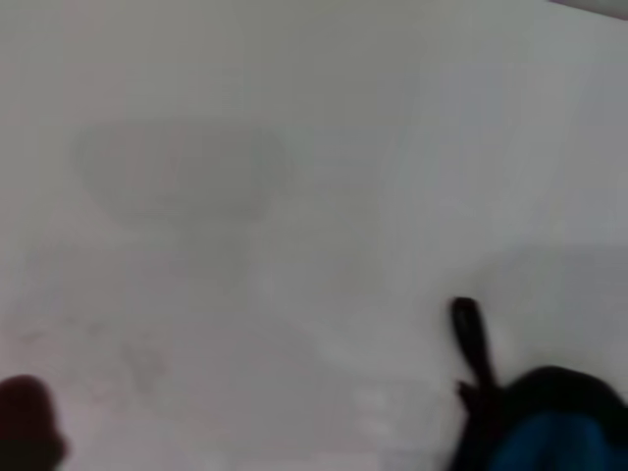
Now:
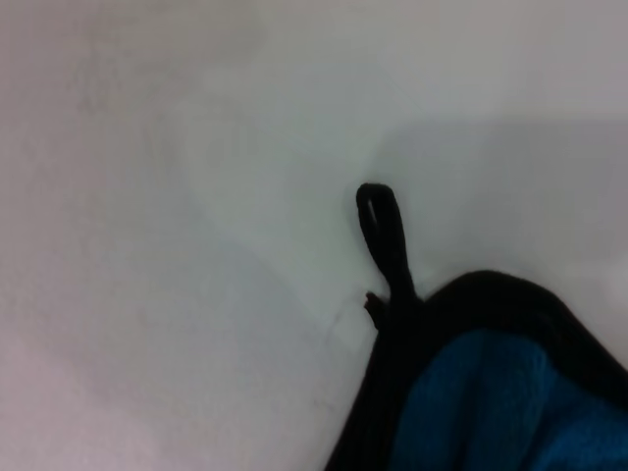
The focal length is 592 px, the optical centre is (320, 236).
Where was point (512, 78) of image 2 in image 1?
[542, 210]
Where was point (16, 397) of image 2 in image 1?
out of view
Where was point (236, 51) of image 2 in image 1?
[327, 209]
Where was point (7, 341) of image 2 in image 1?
[174, 436]
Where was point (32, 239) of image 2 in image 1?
[190, 358]
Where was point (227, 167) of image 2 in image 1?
[325, 295]
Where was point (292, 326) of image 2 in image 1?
[383, 417]
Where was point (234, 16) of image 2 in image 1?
[324, 184]
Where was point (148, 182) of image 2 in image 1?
[269, 310]
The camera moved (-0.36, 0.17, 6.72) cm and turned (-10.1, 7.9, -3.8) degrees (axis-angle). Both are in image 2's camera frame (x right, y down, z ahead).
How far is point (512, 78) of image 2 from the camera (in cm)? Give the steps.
Match in image 1: (542, 210)
Lens distortion: small
Without the rotation = (542, 210) rotated by (10.1, -7.9, 3.8) degrees = (461, 119)
Shift in x = 461 − 512 = -51 px
Pixels from centre = 461 − 320 = 141 px
Depth = (focal length × move right − pixels from centre × move ahead) / shift = (592 × (-0.36) − 141 × 6.72) / (-51) = (-213.12 − 947.52) / (-51) = -1160.64 / (-51) = 22.8 cm
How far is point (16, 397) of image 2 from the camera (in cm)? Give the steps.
Match in image 1: out of view, so can't triangulate
Depth by eye ≈ 18.5 cm
